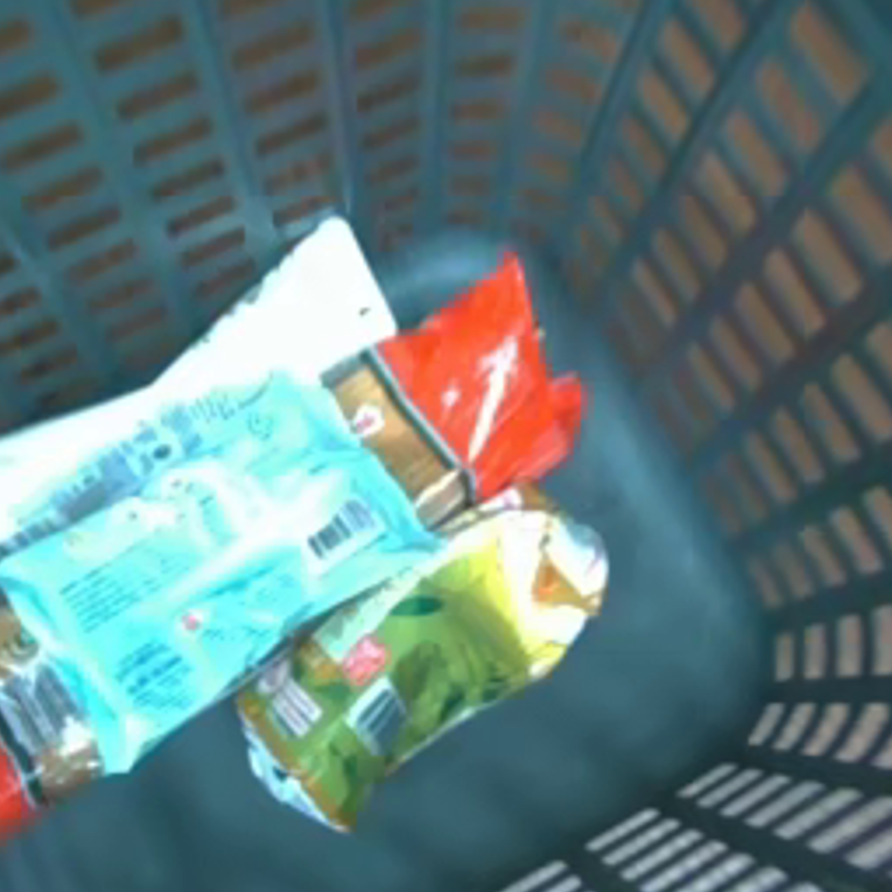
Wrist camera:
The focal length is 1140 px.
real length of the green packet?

5.4in.

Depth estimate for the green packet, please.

15.2in.

